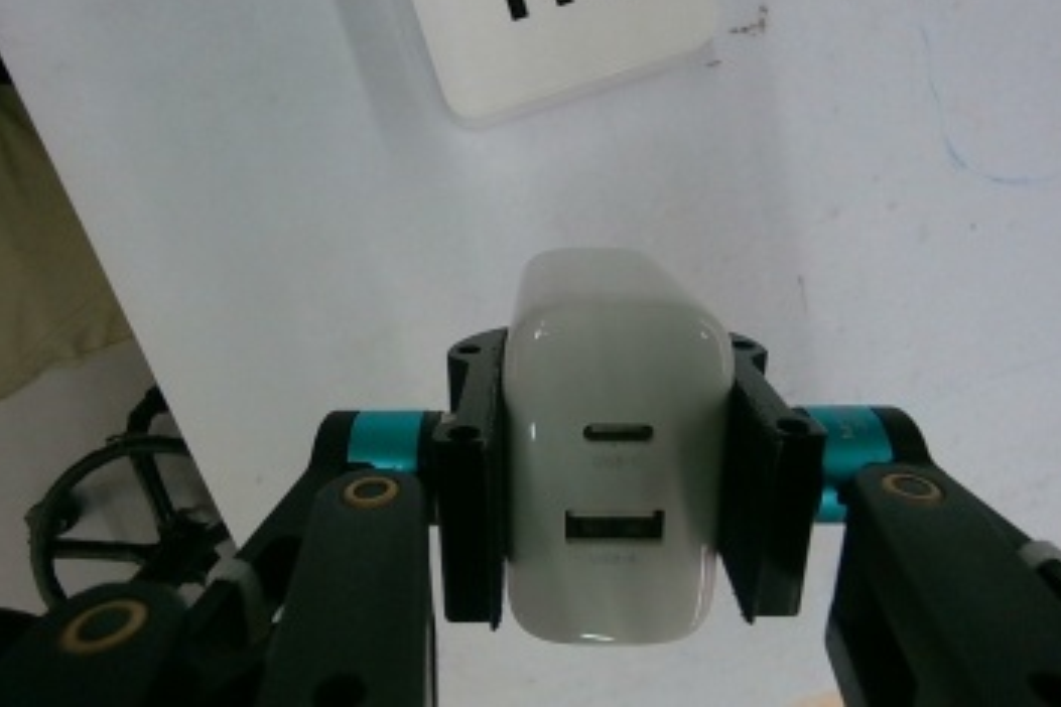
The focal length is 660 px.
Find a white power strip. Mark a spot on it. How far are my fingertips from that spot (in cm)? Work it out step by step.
Where the fingertips would meet: pixel (582, 394), depth ≈ 11.2 cm
White power strip: pixel (530, 40), depth ≈ 19.3 cm
Forward = object depth − fingertip depth = 19.3 − 11.2 = 8.1 cm
Right of the fingertips ≈ -0.9 cm
Down from the fingertips ≈ -9.8 cm
Distance = √(forward² + right² + down²) = √(8.1² + (-0.9)² + (-9.8)²) = 12.7 cm
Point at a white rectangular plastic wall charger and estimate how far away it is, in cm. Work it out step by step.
Location: (618, 351)
Opposite edges: (509, 445), (723, 445)
Apparent size = 723 − 509 = 214 px
Physical size ≈ 3.0 cm
Depth = focal length × physical size ÷ apparent size = 660 × 3.0 ÷ 214 = 9.3 cm
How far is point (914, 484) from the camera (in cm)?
7.2
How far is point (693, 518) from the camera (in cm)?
9.2
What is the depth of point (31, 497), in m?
0.87
